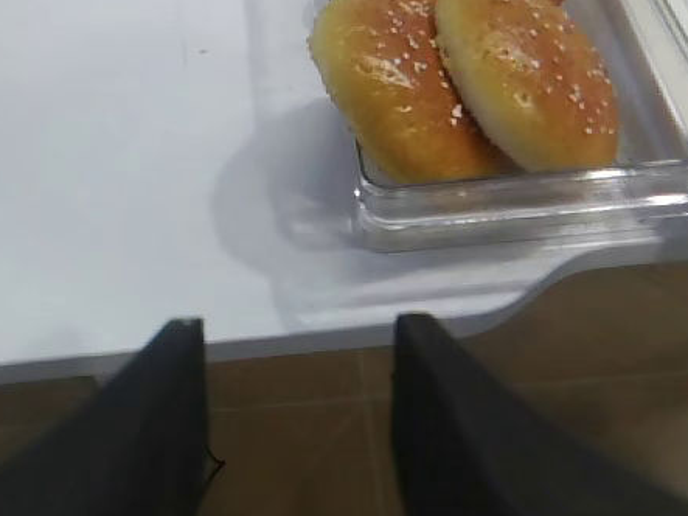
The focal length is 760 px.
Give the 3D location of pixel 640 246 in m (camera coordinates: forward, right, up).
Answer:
(0.302, 0.113, 0.005)

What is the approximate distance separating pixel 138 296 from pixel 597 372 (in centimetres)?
99.3

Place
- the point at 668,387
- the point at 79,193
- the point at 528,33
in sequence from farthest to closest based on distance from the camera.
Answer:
the point at 668,387 > the point at 79,193 > the point at 528,33

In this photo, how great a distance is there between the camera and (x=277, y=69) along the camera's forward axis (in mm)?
351

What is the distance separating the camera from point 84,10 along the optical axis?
0.368 metres

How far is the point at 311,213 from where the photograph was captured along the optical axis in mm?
309

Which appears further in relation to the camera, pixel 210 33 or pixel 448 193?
pixel 210 33

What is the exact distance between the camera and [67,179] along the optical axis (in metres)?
0.313

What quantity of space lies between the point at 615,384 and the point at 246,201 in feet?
3.169

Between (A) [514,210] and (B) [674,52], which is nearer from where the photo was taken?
(A) [514,210]

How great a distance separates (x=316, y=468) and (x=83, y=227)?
840 millimetres

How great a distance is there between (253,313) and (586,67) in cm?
14.8

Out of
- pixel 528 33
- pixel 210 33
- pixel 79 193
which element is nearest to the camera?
pixel 528 33

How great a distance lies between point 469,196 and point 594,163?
0.144 feet

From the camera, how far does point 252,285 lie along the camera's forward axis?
0.958 ft

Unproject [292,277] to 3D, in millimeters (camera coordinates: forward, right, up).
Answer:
(295, -20, -8)

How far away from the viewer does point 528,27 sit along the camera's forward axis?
262mm

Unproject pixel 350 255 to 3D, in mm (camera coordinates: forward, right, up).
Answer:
(300, 2, 1)

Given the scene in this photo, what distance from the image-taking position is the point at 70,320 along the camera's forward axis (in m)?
0.281

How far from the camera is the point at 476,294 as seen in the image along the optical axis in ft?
0.961

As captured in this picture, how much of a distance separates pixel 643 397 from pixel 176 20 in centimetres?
98.4

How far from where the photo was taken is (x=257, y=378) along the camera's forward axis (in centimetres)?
114.0

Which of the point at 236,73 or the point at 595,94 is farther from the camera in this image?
the point at 236,73
